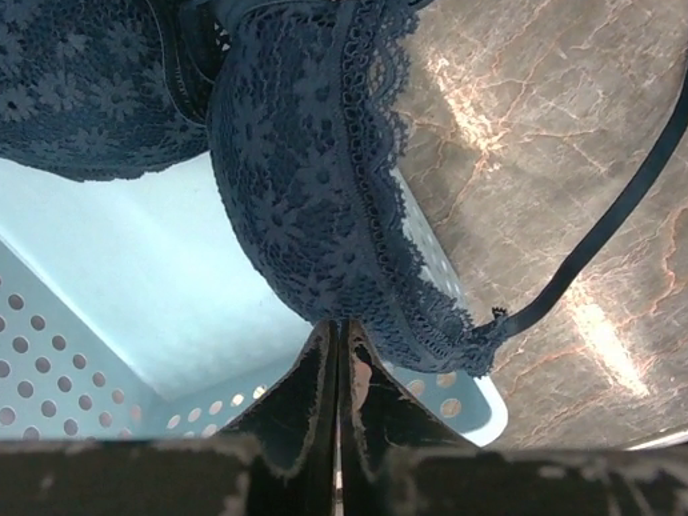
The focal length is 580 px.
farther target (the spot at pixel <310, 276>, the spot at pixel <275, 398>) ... the spot at pixel <310, 276>
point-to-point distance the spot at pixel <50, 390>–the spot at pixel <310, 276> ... 20.2 centimetres
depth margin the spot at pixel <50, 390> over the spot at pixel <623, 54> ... 6.6 centimetres
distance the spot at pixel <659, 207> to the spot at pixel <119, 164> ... 23.2 centimetres
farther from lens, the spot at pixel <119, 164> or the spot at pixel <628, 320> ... the spot at pixel <628, 320>
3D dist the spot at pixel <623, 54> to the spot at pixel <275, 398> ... 19.8 centimetres
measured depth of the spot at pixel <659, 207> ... 25.2 centimetres
